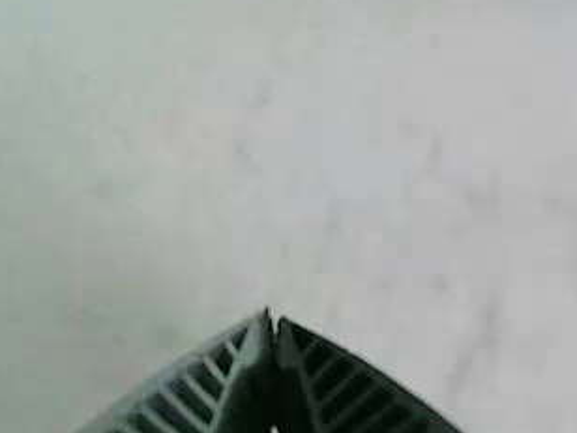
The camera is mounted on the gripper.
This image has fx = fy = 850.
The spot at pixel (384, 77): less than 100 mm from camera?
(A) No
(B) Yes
A
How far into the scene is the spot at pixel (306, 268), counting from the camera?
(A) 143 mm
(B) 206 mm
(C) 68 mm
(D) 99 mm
B
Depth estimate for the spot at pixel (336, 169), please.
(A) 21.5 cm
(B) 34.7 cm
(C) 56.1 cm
A
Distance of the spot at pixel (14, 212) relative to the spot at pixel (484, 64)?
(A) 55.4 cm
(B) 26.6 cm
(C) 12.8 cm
C
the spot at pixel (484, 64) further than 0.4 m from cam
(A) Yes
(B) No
B
